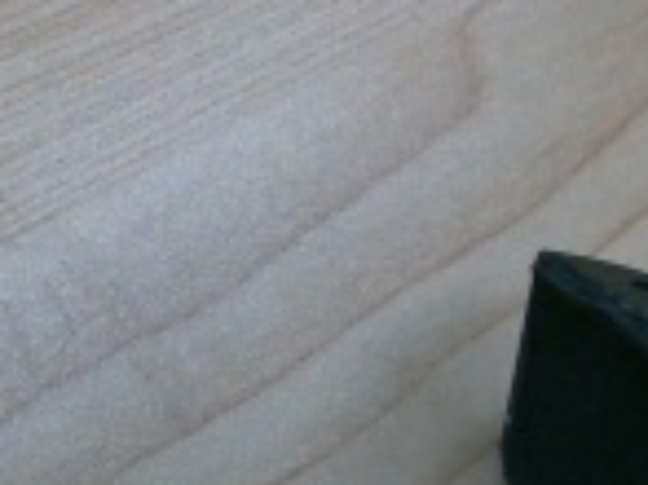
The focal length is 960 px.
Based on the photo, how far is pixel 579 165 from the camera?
0.133 metres

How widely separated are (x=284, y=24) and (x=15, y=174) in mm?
43

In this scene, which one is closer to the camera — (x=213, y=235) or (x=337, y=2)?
(x=213, y=235)

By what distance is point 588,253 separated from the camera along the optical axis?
126 mm

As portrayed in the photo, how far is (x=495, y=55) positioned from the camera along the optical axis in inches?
5.48

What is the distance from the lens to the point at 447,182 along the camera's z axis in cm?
12.7

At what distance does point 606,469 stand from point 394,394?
0.094 feet

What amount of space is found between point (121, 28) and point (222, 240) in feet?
0.114

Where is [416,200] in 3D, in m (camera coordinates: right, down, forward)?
(0.011, -0.005, 0.125)

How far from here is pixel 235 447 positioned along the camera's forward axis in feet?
0.340

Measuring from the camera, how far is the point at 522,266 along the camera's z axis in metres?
0.123

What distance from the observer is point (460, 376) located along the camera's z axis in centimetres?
11.4

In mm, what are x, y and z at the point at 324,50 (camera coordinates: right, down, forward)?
(-1, -25, 134)

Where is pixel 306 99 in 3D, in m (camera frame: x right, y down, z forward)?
(-0.003, -0.018, 0.129)

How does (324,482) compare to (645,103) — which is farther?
(645,103)

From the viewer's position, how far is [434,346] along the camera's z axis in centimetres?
11.5

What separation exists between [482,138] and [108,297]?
5.3 cm

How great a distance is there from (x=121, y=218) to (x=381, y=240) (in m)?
0.032

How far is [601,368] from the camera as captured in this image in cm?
8.7

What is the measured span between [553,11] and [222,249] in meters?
0.061
